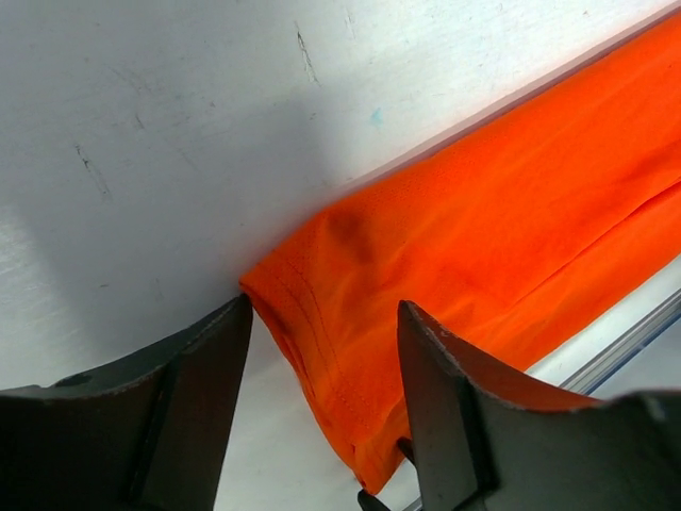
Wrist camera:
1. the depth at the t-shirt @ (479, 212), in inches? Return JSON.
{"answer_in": 7.4}
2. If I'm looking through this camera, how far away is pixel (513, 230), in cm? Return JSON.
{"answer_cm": 20.9}
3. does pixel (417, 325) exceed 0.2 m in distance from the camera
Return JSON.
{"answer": false}
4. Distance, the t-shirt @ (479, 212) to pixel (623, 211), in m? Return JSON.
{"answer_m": 0.120}
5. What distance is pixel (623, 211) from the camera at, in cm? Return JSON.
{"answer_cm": 24.4}
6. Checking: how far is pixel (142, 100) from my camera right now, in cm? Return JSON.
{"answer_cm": 10.1}
